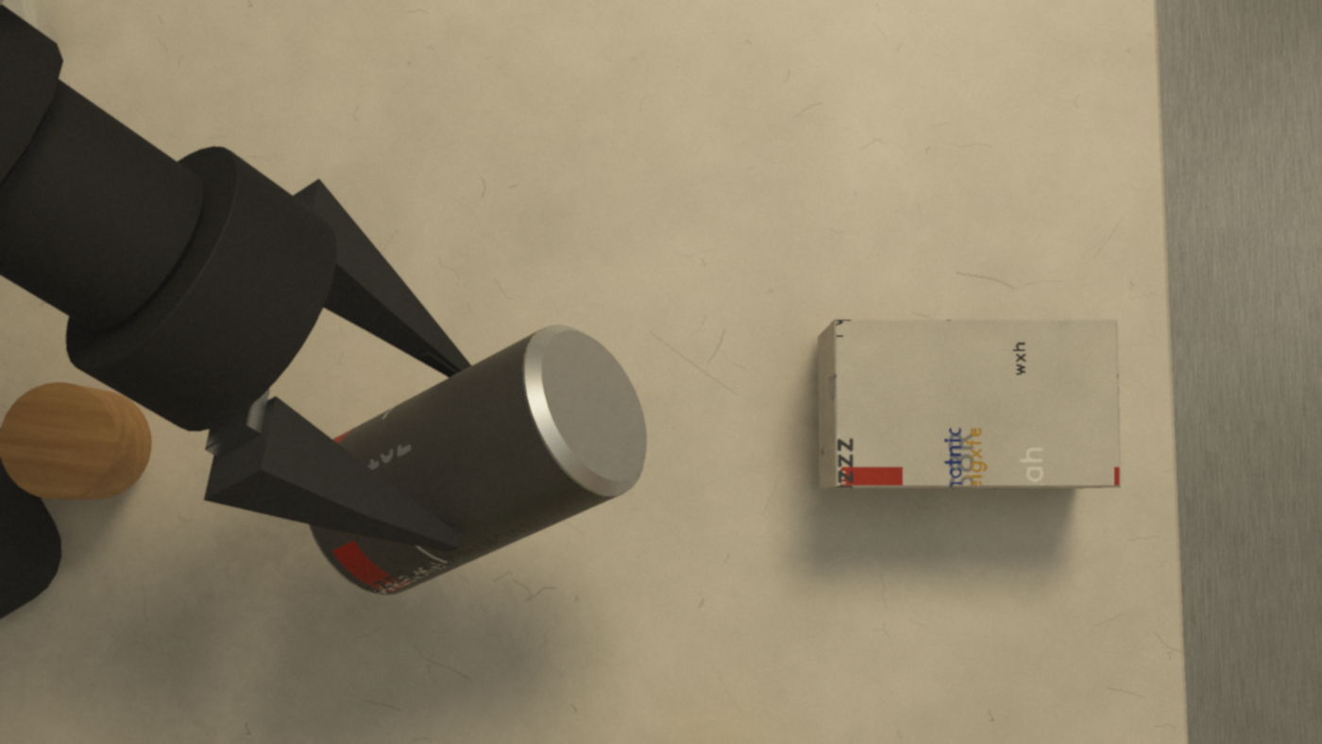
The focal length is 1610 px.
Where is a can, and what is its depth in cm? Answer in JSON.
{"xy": [497, 454], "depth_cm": 56.1}
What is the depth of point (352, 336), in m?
0.754
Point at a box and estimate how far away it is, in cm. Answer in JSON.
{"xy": [969, 403], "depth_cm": 67.8}
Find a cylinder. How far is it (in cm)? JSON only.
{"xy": [75, 442], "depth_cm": 70.0}
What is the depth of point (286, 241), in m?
0.507
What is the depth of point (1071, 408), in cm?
67.8
